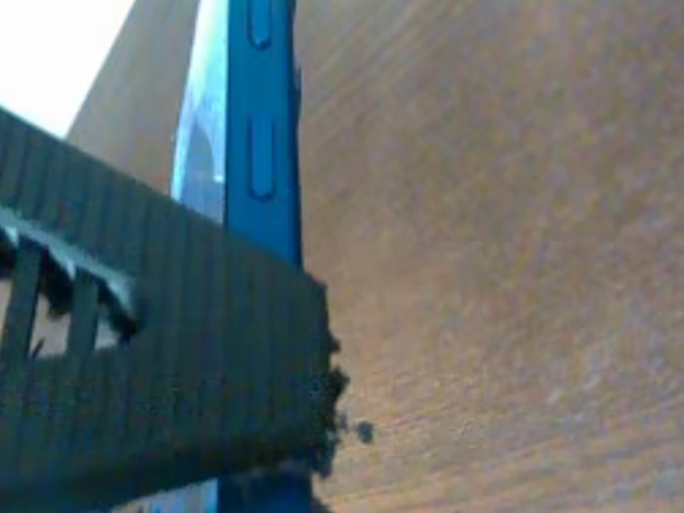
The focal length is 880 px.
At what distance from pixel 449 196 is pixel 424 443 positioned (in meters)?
0.080

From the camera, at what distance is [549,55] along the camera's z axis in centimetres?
26.4

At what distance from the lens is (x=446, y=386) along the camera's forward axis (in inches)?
11.50

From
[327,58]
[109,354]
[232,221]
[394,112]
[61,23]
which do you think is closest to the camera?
[109,354]

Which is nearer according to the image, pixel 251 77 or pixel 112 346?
pixel 112 346

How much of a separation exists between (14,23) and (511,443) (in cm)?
57.0

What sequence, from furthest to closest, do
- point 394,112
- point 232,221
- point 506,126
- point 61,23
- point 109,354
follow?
1. point 61,23
2. point 394,112
3. point 506,126
4. point 232,221
5. point 109,354

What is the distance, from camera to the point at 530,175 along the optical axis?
0.875 feet

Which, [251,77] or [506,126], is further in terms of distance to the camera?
[506,126]

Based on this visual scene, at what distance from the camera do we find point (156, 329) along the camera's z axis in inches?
2.45

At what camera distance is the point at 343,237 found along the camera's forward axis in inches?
14.03

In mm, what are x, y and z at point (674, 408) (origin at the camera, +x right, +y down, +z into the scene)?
(71, 33, 221)

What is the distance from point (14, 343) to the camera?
60mm

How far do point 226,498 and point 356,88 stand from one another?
0.302 metres

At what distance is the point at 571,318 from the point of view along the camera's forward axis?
9.82 inches

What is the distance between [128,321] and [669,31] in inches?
7.78

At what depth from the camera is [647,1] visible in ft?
0.775

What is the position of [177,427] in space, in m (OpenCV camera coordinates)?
(-0.011, 0.012, 0.060)

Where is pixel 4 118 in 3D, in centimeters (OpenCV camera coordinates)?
(-2.6, -1.1, 6.3)

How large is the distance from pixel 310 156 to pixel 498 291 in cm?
13.8

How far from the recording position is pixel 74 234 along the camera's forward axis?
0.062 m

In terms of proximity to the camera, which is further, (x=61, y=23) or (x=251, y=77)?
(x=61, y=23)
